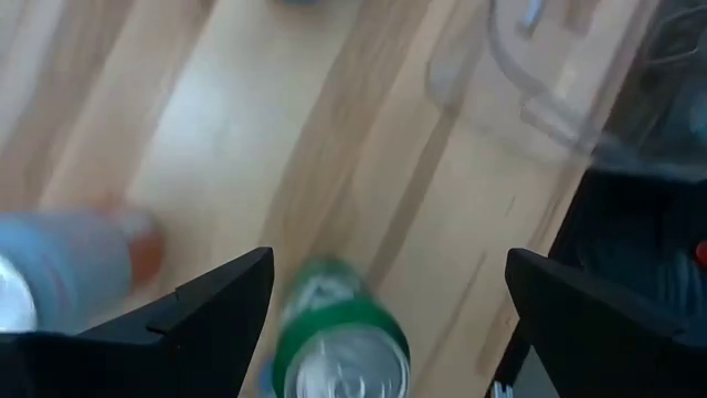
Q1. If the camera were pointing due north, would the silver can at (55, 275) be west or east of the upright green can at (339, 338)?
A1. west

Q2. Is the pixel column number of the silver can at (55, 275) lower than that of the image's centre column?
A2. yes

